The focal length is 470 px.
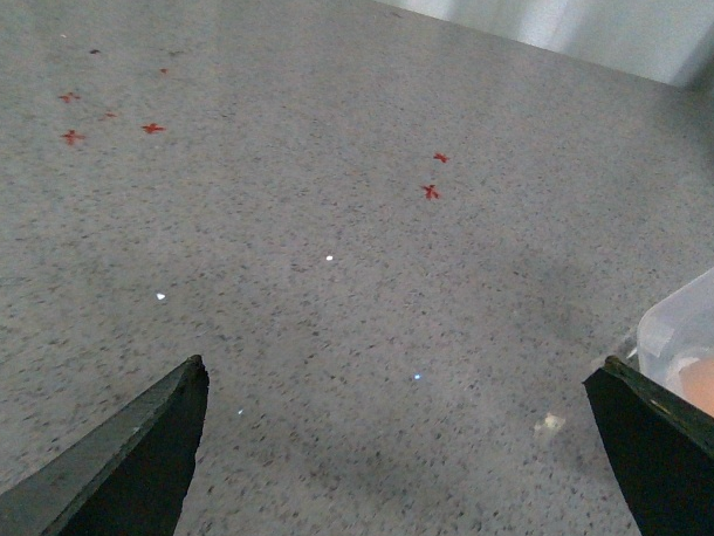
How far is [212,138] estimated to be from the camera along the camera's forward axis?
14.03 inches

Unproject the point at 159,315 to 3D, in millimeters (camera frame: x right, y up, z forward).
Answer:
(-104, -25, 244)

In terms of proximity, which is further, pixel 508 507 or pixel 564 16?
pixel 564 16

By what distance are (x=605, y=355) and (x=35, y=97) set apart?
0.443m

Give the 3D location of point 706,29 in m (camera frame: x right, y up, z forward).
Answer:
(0.398, 0.271, 0.534)

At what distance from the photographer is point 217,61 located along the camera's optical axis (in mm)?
441

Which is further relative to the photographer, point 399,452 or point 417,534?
point 399,452

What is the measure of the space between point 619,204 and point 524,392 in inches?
8.65

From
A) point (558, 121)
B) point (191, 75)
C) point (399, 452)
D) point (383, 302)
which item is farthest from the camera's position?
point (558, 121)

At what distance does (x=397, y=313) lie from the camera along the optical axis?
26.9 cm

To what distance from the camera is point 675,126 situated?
1.644ft

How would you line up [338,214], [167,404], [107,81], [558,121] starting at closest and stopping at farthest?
1. [167,404]
2. [338,214]
3. [107,81]
4. [558,121]

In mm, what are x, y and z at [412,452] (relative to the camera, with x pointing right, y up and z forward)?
(26, -86, 215)

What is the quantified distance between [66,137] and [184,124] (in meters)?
0.082

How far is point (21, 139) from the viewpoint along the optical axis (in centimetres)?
32.3

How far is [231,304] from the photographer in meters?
0.255

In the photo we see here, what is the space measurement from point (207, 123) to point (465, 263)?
0.228 metres

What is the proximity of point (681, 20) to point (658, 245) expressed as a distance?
1.147 ft

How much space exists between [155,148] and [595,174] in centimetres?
36.1

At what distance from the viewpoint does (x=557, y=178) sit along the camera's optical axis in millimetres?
393

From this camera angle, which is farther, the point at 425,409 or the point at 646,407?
the point at 425,409

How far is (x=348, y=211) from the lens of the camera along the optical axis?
323mm

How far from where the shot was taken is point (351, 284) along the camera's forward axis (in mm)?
278
